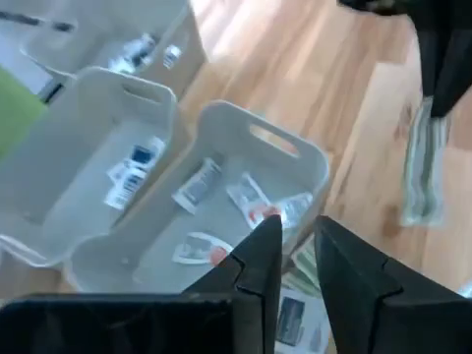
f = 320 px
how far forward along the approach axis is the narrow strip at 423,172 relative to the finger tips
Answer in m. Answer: 0.105 m
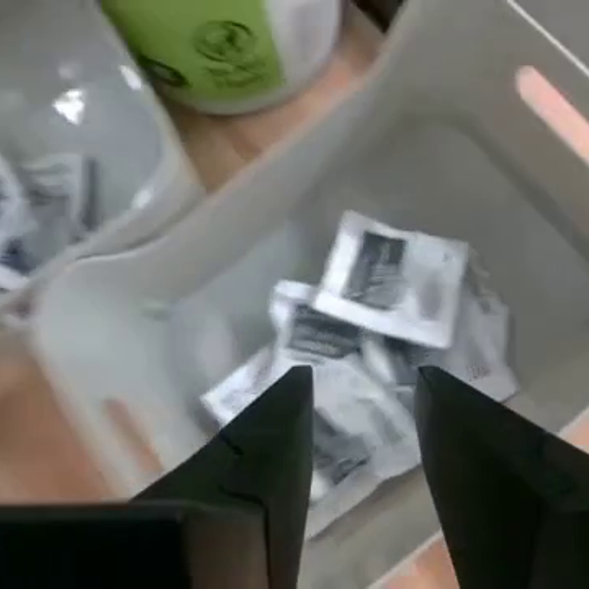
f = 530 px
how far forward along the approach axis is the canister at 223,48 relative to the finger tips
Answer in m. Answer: 0.140 m
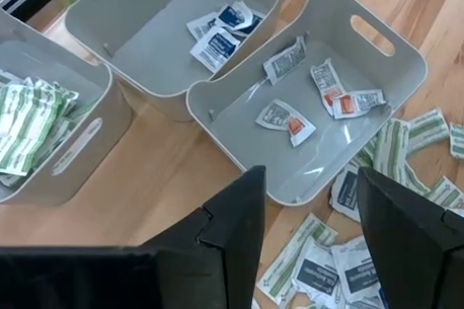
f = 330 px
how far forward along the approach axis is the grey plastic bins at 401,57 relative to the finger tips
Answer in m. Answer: 0.229 m
